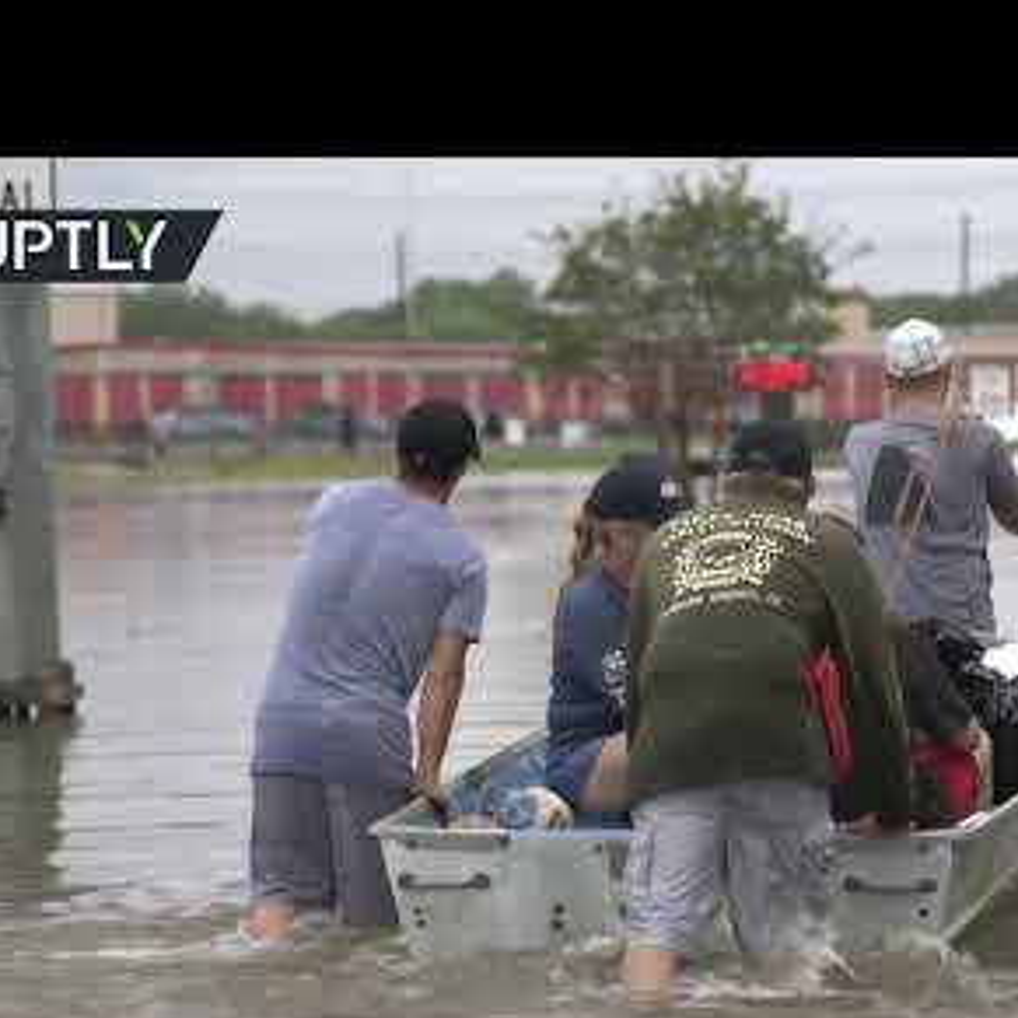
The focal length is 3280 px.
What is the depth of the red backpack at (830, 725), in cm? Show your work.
Edges: (823, 651), (842, 785)
Real span: about 37.2 cm
Apparent span = sqrt((842 - 823)^2 + (785 - 651)^2) = 135 px
Distance from the camera = focal length * real span / apparent span = 3280 * 37.2 / 135 = 903.8 cm
